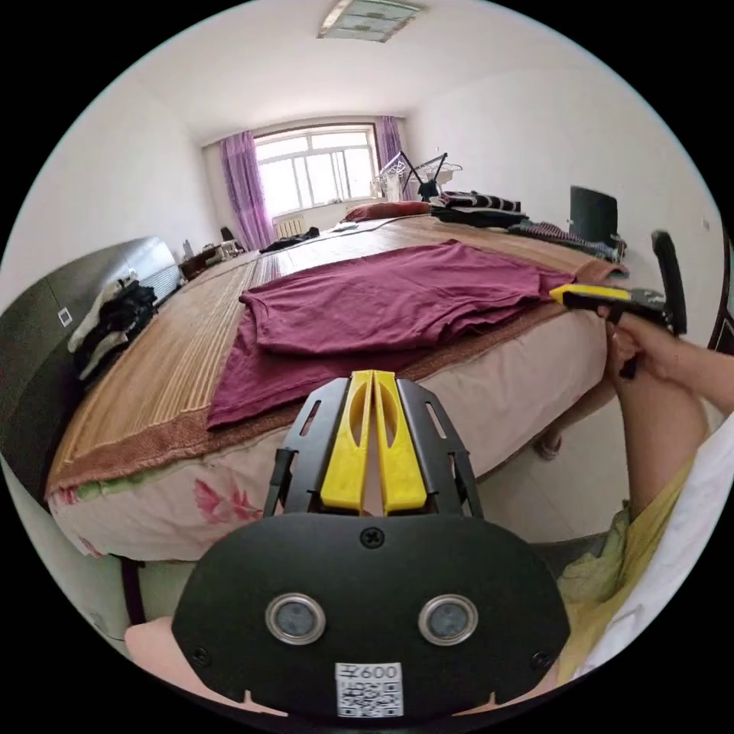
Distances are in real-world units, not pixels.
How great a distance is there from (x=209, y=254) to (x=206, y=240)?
1518 mm

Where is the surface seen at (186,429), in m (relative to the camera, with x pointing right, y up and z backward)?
(-0.321, -0.096, -0.287)

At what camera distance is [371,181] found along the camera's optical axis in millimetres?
4342

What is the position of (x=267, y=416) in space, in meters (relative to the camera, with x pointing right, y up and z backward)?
(-0.151, -0.061, -0.289)

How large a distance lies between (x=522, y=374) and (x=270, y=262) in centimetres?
142.0

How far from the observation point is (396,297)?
0.511 m

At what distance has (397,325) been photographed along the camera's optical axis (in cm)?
41.4

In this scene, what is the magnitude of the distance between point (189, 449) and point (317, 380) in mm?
244

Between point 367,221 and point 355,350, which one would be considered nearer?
point 355,350

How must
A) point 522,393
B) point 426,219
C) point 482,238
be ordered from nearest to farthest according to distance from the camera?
1. point 522,393
2. point 482,238
3. point 426,219

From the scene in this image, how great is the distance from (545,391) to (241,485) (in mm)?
558

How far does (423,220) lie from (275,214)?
5.050m

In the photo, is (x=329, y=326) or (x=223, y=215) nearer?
(x=329, y=326)

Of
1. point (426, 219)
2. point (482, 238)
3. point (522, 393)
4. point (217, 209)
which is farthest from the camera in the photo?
point (217, 209)

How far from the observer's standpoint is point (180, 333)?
0.633m

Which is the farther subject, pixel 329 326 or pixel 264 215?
pixel 264 215

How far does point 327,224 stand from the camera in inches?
194.97

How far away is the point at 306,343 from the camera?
385 millimetres

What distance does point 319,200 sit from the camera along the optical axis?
463.6 centimetres

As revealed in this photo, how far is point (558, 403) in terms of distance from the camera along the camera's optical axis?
0.380 m

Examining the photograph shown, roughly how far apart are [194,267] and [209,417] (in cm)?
354.7

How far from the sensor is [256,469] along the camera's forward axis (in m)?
0.247

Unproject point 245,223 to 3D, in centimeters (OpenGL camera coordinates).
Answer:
(-299.4, 359.2, -389.2)
